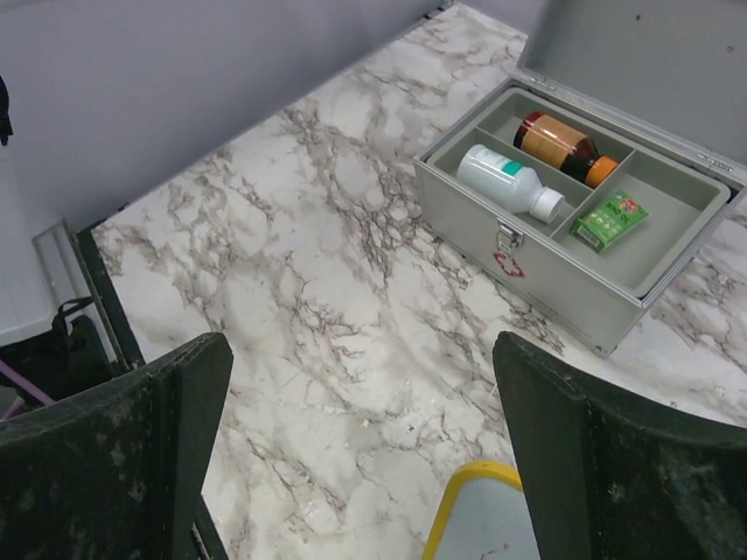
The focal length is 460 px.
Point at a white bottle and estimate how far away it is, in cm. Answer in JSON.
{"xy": [498, 177], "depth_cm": 42.8}
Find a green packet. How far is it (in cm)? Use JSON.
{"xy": [619, 215], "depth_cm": 41.1}
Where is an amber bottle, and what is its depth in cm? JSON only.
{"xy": [543, 137], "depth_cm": 44.4}
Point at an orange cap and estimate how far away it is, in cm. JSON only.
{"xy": [605, 163], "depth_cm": 42.1}
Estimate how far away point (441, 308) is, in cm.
50.9
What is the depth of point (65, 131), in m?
0.606
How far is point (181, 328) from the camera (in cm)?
56.1
